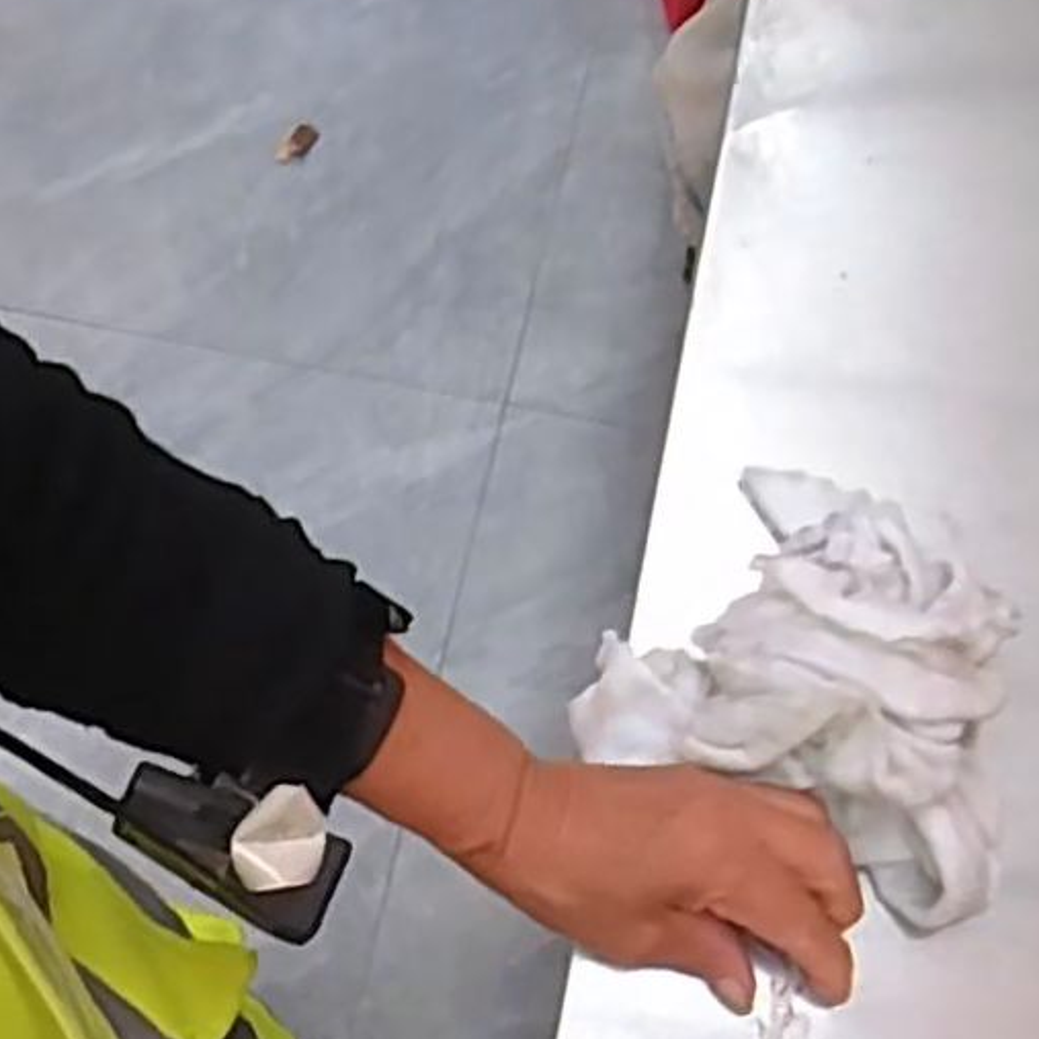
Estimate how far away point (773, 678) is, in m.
0.430
